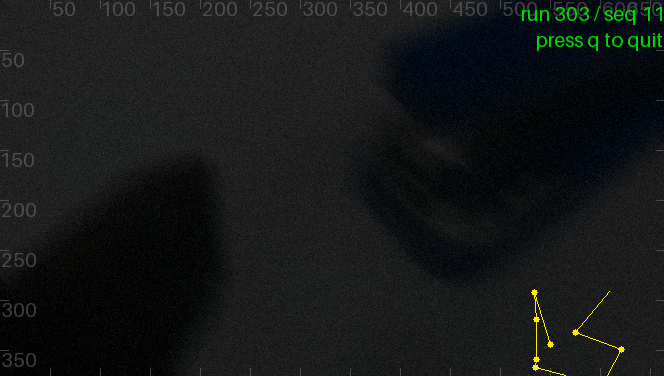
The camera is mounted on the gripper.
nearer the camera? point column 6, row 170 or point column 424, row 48 point column 424, row 48
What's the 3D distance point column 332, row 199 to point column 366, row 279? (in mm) 31
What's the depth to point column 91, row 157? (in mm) 203
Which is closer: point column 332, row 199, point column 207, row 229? point column 207, row 229
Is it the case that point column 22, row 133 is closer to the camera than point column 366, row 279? no
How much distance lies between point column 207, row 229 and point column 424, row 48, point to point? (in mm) 73
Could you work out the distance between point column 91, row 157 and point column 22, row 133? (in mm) 29
